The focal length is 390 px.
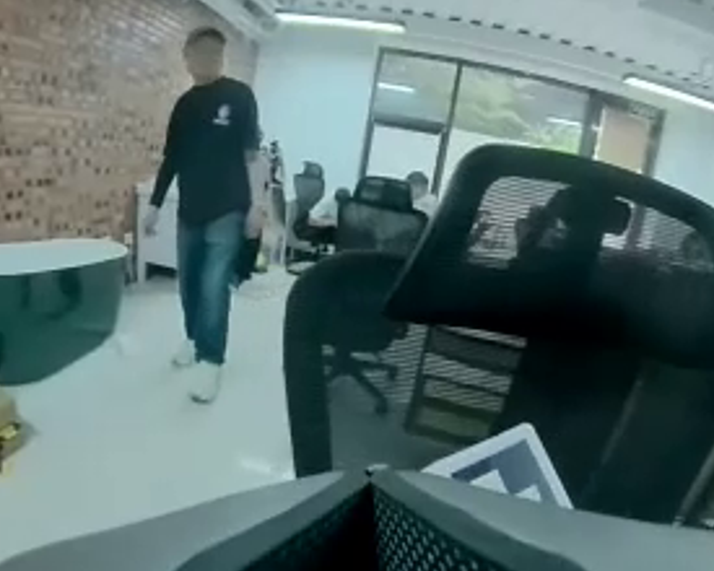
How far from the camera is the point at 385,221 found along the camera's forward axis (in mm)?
2094

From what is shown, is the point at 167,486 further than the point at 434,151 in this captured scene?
No

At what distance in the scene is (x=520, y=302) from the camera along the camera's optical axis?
0.997ft

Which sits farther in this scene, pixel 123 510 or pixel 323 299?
pixel 123 510

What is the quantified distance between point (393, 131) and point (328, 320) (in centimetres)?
426.6

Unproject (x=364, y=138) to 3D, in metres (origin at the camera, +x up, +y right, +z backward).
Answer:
(1.654, 0.081, -4.226)

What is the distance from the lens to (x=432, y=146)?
417.4 centimetres

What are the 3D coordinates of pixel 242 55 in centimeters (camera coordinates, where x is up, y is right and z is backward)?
(250.2, -127.2, -381.6)

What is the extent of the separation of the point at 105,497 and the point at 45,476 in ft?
0.821

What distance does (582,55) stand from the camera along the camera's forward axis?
3257mm

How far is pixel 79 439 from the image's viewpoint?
135.2cm

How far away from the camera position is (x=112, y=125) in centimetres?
239.0

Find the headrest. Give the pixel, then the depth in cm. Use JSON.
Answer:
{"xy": [585, 219], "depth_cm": 28.4}

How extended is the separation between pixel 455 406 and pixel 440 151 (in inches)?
166.21

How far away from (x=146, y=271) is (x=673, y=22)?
4.474 meters

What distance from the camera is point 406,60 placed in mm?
3966

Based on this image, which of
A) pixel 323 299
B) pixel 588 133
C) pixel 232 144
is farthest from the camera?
pixel 588 133

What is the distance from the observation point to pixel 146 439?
4.799 feet
